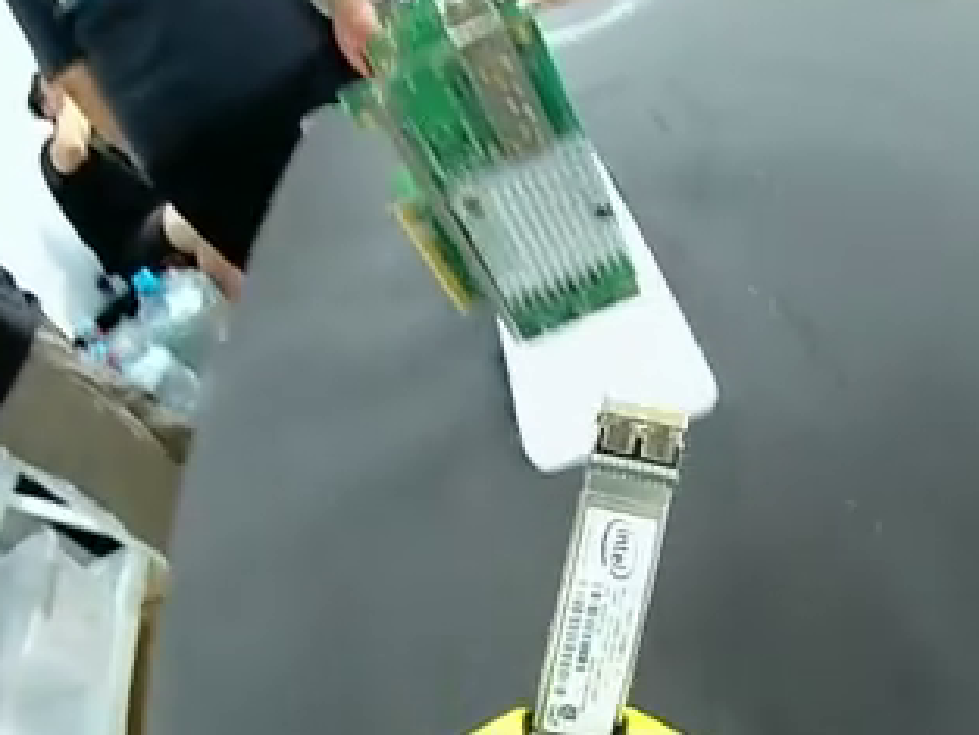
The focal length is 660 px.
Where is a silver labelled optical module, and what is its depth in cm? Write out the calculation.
Position in the image: (636, 467)
Edges: (563, 566), (652, 586)
Span in pixels = sqrt((652 - 563)^2 + (586 - 566)^2) = 91 px
True span: about 1.4 cm
Depth = focal length * true span / span in pixels = 660 * 1.4 / 91 = 10.2 cm
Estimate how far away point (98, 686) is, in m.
1.12
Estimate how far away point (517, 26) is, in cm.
16.2
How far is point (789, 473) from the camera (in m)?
0.22
